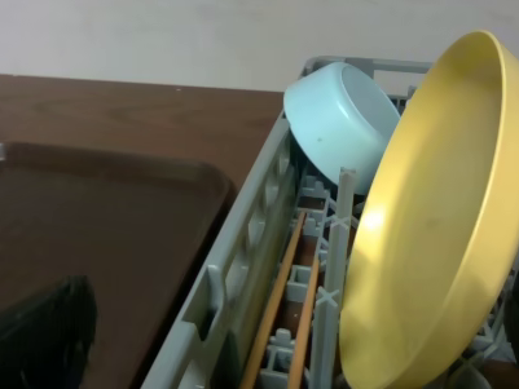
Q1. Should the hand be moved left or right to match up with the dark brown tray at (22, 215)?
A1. For the dark brown tray at (22, 215), it's left.

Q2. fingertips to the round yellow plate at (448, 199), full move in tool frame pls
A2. The hand-frame displacement from the fingertips to the round yellow plate at (448, 199) is 8.7 cm right, 5.1 cm down and 13.4 cm forward.

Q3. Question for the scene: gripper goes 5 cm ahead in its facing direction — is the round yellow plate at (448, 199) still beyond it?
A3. yes

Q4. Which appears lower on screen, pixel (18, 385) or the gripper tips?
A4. Pixel (18, 385) is lower in the photo.

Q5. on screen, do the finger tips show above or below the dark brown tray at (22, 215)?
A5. The finger tips appear below the dark brown tray at (22, 215) in the photo.

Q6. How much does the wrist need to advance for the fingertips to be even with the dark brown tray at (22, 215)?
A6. Roughly 24.3 cm.

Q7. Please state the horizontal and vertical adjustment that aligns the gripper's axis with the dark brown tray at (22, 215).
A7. To line the gripper up with the dark brown tray at (22, 215) in its own frame, it should move 24.4 cm left and 13.3 cm down.

